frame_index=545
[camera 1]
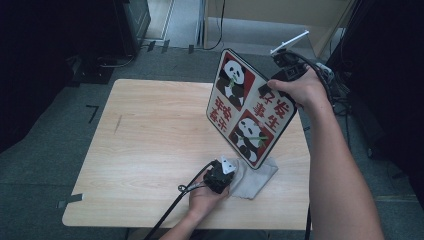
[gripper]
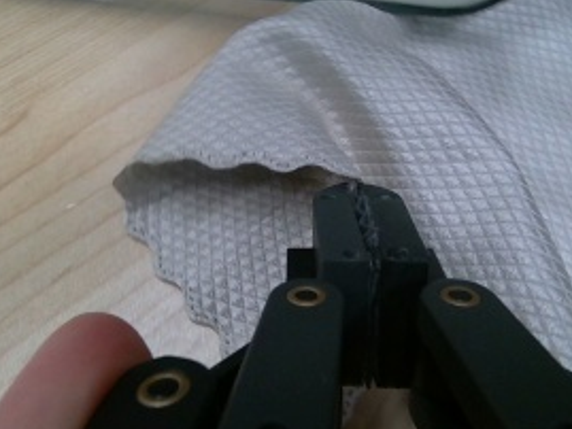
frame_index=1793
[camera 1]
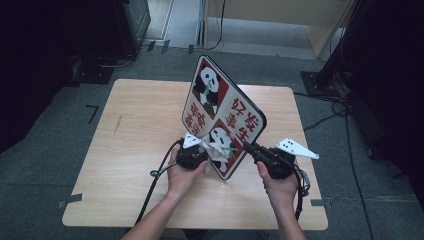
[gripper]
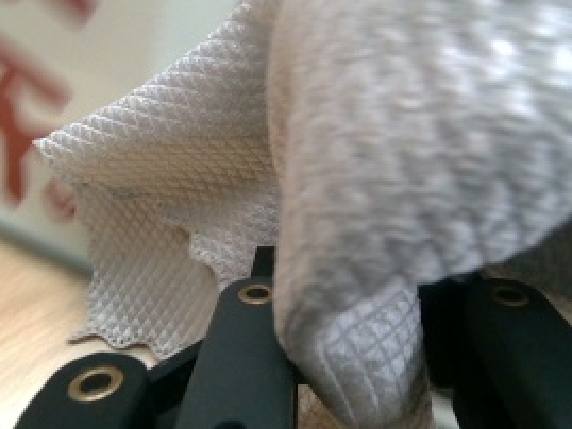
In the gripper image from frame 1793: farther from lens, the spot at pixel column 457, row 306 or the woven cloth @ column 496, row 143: the spot at pixel column 457, row 306
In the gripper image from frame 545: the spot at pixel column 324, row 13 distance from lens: 12.1 cm
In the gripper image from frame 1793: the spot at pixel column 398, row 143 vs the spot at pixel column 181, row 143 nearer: the spot at pixel column 398, row 143
